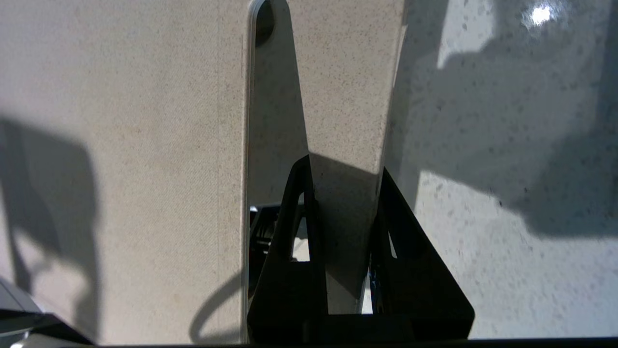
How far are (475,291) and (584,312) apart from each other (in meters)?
0.07

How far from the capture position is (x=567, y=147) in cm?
15.7

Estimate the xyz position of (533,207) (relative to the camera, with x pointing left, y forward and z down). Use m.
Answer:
(-0.126, 0.174, 0.018)

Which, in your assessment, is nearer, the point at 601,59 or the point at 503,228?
the point at 601,59

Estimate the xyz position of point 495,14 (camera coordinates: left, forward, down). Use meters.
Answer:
(-0.084, 0.141, -0.073)

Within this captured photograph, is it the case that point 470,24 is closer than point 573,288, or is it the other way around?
point 470,24

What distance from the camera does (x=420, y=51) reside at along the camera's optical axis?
0.504 feet

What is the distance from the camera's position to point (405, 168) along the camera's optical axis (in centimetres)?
17.9

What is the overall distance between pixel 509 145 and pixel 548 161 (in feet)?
0.07

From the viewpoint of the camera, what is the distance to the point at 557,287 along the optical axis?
7.49 inches

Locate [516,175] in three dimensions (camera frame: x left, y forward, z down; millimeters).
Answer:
(-113, 169, 0)

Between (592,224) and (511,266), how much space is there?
48 millimetres

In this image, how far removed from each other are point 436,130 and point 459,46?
4.3 centimetres

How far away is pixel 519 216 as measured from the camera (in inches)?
7.01

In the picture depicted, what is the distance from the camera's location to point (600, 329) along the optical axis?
19.3 cm

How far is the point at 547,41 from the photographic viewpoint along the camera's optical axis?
0.460 ft

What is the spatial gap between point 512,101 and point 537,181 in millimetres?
49

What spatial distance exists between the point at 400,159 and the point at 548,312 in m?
0.14

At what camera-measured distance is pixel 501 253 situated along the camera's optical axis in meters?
0.19

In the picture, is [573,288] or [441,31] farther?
[573,288]

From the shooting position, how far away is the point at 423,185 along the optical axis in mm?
180
